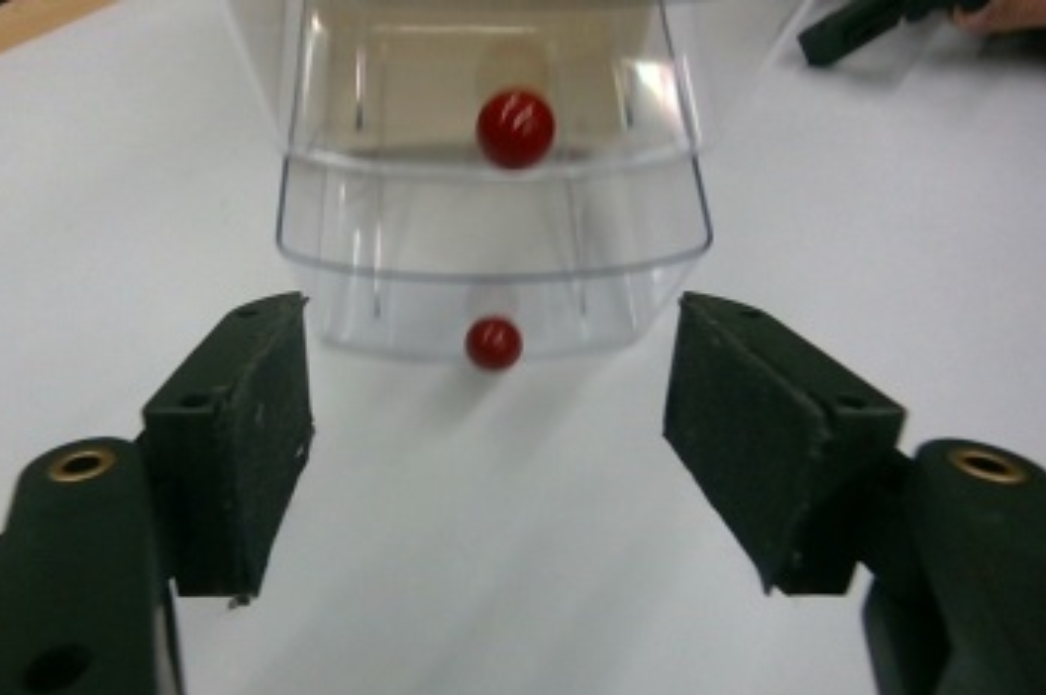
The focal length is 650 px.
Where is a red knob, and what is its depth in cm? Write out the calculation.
Position in the image: (494, 346)
Endpoints: (465, 343), (521, 343)
Apparent size = 521 - 465 = 56 px
Physical size ≈ 1.7 cm
Depth = focal length * physical size / apparent size = 650 * 1.7 / 56 = 19.7 cm
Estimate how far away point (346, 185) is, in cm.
28.2
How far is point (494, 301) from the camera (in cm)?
24.3
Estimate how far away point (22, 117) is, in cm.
31.2
